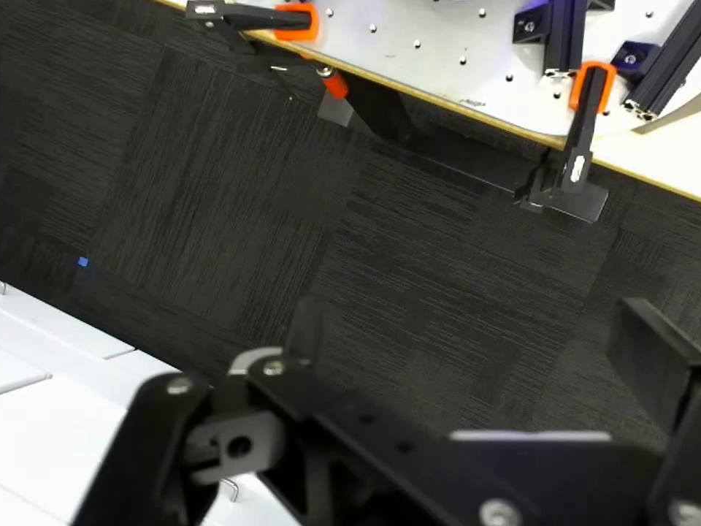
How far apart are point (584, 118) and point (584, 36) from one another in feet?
0.224

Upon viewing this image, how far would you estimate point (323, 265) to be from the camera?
137.5 centimetres

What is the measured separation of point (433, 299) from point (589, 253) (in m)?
0.383

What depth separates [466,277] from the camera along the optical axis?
130.8 centimetres

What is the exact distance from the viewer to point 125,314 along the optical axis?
1.474 meters

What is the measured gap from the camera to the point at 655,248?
1.218 metres

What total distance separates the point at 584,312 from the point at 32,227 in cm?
147.5

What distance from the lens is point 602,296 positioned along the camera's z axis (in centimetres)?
124.8

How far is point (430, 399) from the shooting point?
1.342 metres

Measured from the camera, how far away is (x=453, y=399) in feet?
4.368

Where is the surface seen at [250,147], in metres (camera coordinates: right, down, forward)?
(-0.257, -0.300, 1.398)

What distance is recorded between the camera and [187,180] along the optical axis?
4.709 feet

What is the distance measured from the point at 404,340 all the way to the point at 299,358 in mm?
1242

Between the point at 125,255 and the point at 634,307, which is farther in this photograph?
the point at 125,255

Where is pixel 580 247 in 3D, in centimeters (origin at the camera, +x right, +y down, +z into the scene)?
(54.5, -3.7, 125.0)

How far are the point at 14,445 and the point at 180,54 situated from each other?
3.354 feet

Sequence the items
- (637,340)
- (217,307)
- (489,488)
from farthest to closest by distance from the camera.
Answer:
(217,307), (637,340), (489,488)

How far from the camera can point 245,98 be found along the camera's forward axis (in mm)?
1396

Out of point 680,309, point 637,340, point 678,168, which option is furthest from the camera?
point 680,309

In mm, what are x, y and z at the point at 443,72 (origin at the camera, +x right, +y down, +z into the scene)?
(80, -163, 458)

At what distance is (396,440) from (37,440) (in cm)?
95.0

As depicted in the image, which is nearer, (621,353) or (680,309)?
(621,353)

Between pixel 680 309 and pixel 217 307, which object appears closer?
pixel 680 309
